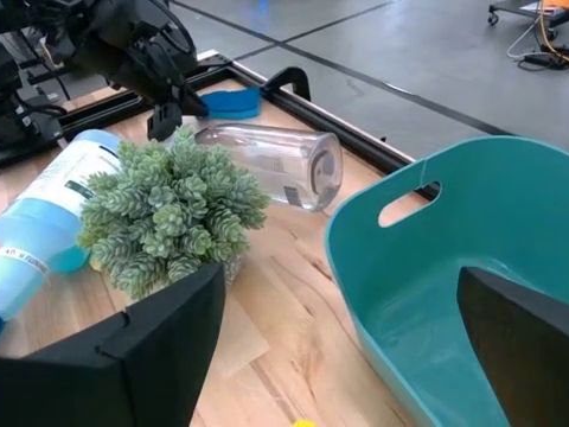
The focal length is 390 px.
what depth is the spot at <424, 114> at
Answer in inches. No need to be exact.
Approximately 86 inches.

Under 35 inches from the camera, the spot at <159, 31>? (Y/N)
Y.

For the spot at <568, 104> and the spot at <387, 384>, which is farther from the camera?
The farther one is the spot at <568, 104>.

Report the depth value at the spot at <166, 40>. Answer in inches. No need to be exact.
Around 20 inches.

